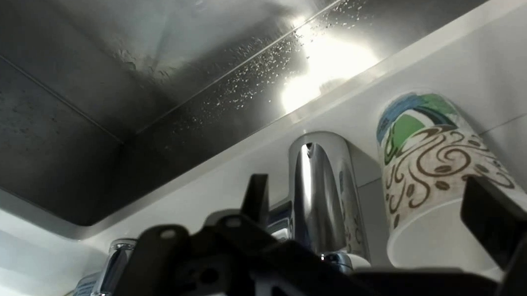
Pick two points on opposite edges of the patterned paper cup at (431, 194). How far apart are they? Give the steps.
Real size ≈ 11.4 cm
Edges: (376, 132), (494, 266)
Size in pixels = √((494 − 376)² + (266 − 132)²) = 179 px
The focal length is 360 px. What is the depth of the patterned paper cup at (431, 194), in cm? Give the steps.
Depth = focal length × real size / size in pixels = 360 × 11.4 / 179 = 22.9 cm
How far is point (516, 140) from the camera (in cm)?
30.7
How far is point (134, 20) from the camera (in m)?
0.41
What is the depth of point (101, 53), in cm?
43.8
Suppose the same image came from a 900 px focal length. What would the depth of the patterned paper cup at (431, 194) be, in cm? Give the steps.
Depth = focal length × real size / size in pixels = 900 × 11.4 / 179 = 57.3 cm
